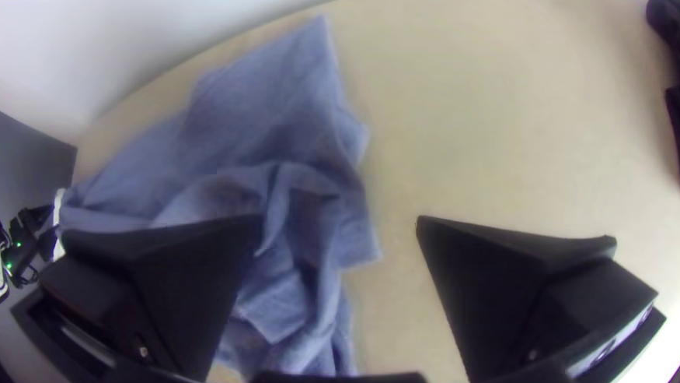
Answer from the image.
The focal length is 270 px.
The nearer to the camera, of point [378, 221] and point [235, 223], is point [235, 223].
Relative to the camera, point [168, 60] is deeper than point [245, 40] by 16.6cm.
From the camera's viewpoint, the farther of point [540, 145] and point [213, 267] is point [540, 145].
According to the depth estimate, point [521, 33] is 12.8cm from the camera.
